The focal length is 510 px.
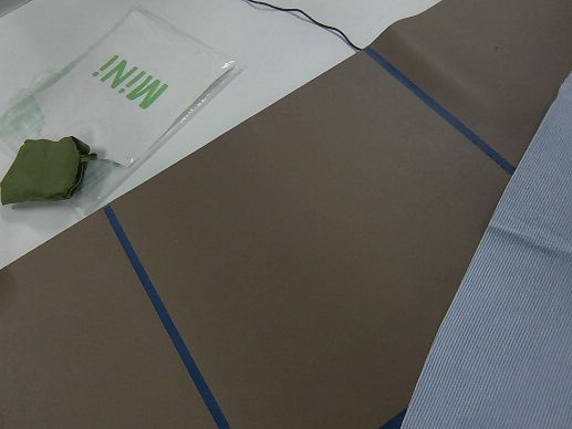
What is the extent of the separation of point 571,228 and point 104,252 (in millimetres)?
513

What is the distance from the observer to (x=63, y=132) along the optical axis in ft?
2.86

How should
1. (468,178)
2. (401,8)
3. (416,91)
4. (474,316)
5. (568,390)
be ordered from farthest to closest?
(401,8), (416,91), (468,178), (474,316), (568,390)

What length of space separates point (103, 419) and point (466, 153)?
1.587ft

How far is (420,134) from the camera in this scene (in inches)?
24.29

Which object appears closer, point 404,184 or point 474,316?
point 474,316

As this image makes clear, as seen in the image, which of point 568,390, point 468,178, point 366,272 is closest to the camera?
point 568,390

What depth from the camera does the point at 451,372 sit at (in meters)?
0.47

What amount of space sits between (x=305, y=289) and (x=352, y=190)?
0.430ft

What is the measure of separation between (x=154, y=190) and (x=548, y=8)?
1.856 feet

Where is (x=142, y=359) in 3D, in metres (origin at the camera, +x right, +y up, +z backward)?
(-0.150, -0.151, -0.530)

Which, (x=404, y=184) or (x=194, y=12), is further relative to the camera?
(x=194, y=12)

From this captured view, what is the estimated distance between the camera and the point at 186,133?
2.702 feet

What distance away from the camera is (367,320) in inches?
20.13

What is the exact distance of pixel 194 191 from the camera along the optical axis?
63.1cm

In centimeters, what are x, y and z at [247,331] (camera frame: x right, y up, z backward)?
(-4.0, -12.1, -52.7)

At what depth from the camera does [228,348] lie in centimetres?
52.0

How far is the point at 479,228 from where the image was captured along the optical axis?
1.777ft

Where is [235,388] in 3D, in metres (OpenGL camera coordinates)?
(-0.050, -0.171, -0.499)

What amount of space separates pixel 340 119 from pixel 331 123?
0.01 meters

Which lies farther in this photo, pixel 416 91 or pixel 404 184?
pixel 416 91

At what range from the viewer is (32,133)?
884 millimetres

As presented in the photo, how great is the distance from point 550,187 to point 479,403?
9.69 inches
